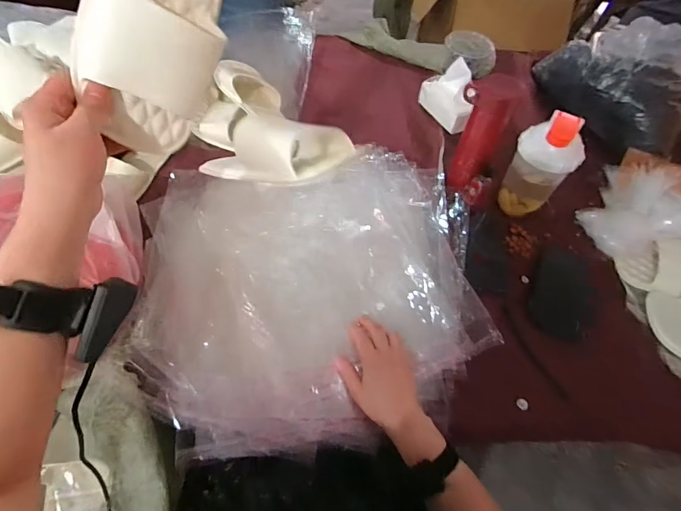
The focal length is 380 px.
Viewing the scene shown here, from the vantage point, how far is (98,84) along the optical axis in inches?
12.10

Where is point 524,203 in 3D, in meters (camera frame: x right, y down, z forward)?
(0.361, -0.103, 0.736)

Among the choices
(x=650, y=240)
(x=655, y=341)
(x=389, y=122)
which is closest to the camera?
(x=655, y=341)

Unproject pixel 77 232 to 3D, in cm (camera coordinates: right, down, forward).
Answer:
(-21.1, -1.9, 30.3)

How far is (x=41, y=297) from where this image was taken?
285 millimetres

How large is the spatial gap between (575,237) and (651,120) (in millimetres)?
393

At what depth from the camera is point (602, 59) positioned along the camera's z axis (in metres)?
0.852

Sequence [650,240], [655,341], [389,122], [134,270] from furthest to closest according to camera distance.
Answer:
[389,122] > [650,240] > [655,341] > [134,270]

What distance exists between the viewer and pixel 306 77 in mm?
924

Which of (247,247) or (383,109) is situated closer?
(247,247)

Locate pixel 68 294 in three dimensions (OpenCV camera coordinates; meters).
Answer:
(-0.217, 0.031, 0.300)

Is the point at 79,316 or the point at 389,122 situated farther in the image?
the point at 389,122

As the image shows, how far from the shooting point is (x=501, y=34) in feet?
5.216

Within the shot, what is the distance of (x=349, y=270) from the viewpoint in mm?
599

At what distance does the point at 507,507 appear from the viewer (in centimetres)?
125.5

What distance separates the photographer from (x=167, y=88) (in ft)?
1.061

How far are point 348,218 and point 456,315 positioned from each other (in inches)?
9.52

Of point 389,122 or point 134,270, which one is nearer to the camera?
point 134,270

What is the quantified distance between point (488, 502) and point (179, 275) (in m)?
0.516

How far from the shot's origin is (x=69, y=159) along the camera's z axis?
28.6cm

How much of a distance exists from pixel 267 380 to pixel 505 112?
0.545m

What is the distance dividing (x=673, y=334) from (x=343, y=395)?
1.792 ft

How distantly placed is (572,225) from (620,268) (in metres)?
0.113
